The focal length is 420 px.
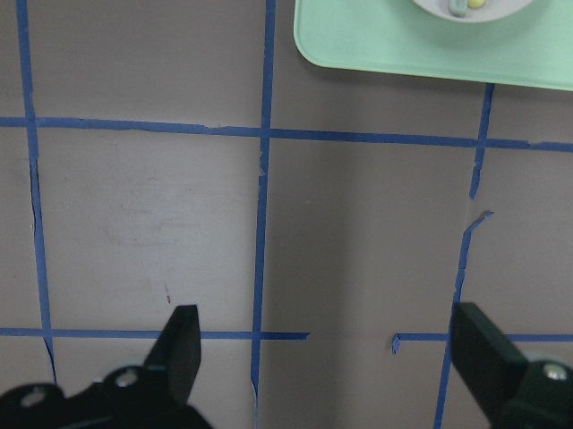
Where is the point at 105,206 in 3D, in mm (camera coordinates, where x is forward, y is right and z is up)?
(448, -202, 6)

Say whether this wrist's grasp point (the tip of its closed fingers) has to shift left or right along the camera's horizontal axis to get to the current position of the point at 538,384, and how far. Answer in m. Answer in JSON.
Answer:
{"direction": "right", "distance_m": 0.044}

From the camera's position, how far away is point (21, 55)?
408 mm

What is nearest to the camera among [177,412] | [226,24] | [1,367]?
[177,412]

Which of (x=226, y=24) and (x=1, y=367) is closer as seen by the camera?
(x=226, y=24)

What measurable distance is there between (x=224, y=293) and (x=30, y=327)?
22.3 cm

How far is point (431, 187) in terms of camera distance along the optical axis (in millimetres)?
469

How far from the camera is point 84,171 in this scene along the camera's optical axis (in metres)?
0.438

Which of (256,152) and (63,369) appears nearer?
(256,152)

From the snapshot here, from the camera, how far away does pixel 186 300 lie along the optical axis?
18.93 inches

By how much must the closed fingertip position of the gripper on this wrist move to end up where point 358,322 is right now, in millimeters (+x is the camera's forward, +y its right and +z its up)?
(344, 66, -93)

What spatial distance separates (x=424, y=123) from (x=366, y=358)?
289 millimetres

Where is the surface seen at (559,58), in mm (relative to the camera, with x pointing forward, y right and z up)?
(441, 281, 164)

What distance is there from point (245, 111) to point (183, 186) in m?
0.104

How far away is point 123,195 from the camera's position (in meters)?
0.447

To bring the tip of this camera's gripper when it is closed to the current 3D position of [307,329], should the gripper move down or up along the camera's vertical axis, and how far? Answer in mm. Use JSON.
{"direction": "down", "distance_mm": 101}

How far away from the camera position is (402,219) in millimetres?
476

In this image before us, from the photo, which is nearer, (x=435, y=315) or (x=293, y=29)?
(x=293, y=29)

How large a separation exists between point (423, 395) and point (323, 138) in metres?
0.352

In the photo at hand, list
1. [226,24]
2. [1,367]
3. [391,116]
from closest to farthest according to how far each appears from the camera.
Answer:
[226,24]
[391,116]
[1,367]

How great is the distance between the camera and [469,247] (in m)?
0.490

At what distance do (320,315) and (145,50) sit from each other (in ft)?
1.135

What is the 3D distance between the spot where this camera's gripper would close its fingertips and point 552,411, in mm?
86

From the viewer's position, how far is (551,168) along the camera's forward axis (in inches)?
18.63

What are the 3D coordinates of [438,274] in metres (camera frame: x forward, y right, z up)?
(0.496, 0.171, -0.073)

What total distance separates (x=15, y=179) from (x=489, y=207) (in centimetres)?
51.6

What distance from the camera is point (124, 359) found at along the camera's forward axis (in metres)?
0.490
